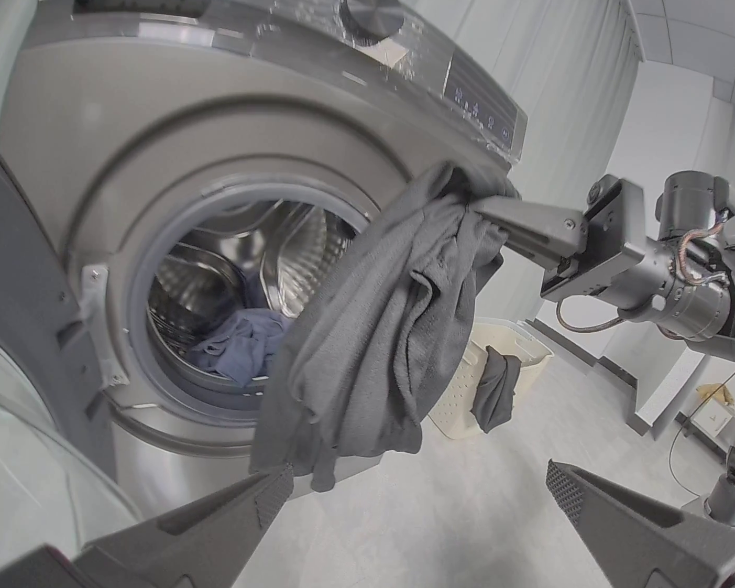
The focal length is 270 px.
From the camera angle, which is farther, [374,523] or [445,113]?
[374,523]

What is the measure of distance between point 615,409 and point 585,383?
0.284 m

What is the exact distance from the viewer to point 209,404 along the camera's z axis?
322 millimetres

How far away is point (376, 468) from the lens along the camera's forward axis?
55.9 centimetres

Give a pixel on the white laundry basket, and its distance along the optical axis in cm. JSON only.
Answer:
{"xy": [472, 376], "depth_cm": 66.8}

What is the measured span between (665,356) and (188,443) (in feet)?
8.171

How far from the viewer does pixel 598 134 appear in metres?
1.425

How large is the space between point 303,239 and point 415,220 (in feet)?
1.639

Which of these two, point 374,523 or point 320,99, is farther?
point 374,523

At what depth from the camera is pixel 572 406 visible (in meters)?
1.111

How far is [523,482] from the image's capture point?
57.0 cm

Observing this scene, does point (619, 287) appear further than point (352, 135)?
No

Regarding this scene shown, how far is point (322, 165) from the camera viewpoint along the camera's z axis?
0.855 feet

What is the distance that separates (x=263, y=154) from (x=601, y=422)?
1777 millimetres

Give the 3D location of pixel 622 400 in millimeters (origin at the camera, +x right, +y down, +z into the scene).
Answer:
(1832, 728, 1332)

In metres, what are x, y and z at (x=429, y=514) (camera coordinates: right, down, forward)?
(0.118, 0.474, 0.460)

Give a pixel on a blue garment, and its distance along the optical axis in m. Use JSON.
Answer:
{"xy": [242, 344], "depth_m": 0.425}

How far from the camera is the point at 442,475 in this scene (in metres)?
0.572

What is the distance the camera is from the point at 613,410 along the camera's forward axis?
117.6 cm
